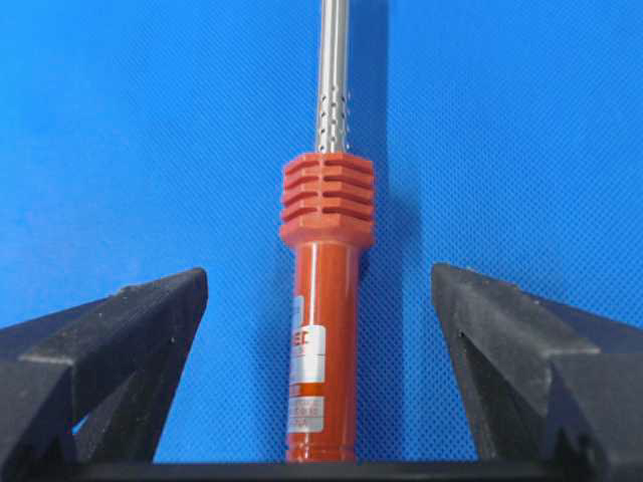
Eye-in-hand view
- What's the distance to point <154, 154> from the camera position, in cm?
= 18.8
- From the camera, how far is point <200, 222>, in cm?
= 17.7
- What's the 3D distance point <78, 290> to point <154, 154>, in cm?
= 4.4
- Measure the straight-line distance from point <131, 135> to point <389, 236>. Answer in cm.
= 8.4
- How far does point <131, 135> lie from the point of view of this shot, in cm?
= 19.2
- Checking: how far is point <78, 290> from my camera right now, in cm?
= 17.7
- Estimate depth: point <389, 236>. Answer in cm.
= 16.6
